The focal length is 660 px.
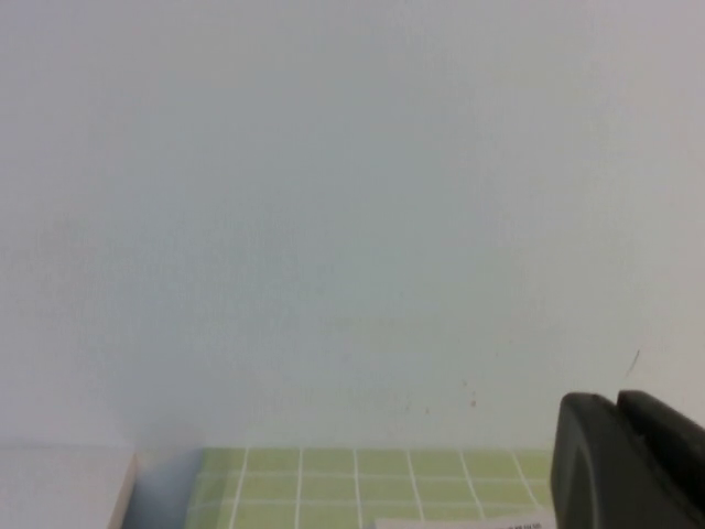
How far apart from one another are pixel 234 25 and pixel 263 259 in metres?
0.195

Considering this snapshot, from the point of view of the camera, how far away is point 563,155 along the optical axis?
1.911 ft

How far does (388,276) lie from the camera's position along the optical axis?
0.607m

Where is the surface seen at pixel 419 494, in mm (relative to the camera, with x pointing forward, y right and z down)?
(594, 63, 196)

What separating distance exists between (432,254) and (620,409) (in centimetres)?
50.3

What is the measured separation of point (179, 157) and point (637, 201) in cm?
40.4

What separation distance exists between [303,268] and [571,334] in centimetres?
26.3

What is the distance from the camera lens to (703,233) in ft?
2.009

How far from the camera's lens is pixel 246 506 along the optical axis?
1.856ft

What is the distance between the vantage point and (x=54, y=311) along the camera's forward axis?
1.964 ft

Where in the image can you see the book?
(462, 527)

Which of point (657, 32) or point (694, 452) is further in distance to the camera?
point (657, 32)

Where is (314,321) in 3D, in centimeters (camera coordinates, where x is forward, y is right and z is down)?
(61.6, -3.1, 4.4)

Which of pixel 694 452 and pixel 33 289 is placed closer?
pixel 694 452

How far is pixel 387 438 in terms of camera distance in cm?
65.9

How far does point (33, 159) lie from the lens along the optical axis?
21.90 inches

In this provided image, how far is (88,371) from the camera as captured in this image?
24.37 inches
